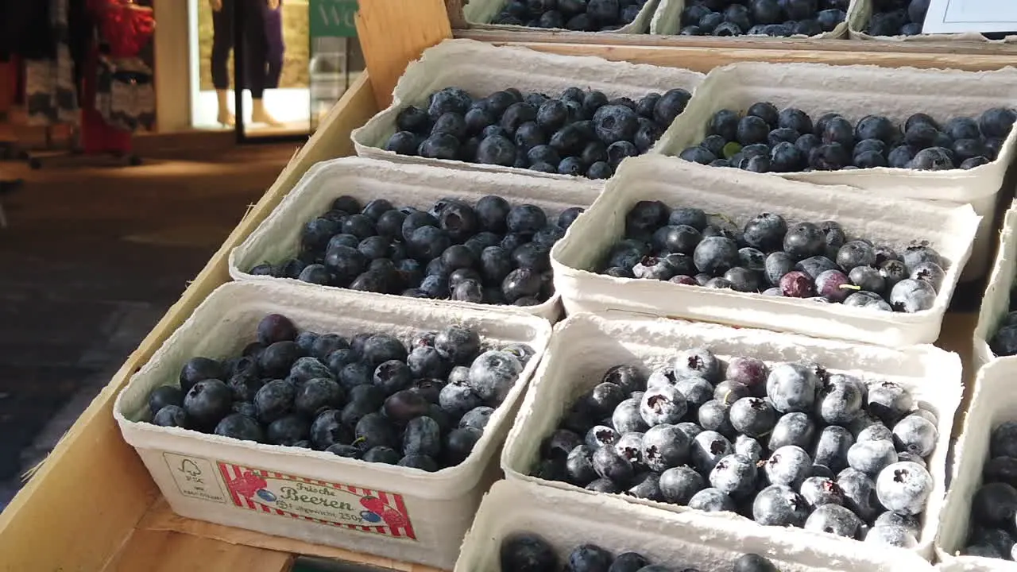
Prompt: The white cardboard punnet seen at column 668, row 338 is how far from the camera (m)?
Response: 0.516m.

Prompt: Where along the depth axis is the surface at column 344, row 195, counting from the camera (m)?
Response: 0.635m.

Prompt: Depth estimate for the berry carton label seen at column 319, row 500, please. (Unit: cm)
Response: 48.6cm.

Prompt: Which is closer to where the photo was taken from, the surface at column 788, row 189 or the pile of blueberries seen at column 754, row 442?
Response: The pile of blueberries seen at column 754, row 442.

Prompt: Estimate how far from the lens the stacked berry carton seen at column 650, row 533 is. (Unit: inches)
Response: 17.8in.

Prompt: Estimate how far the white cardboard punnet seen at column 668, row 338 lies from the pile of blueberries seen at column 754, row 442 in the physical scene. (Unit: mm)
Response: 59mm.

